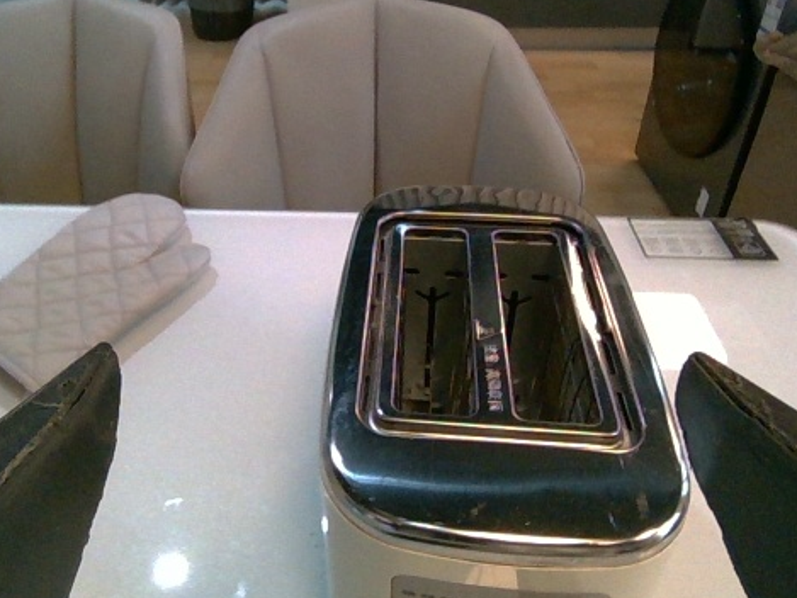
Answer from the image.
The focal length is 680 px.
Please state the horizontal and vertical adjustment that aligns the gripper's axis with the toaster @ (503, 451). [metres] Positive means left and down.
-0.057, 0.145
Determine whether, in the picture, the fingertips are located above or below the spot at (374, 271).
below
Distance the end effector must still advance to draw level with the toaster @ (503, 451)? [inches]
4.4
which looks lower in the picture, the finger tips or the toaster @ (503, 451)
the toaster @ (503, 451)
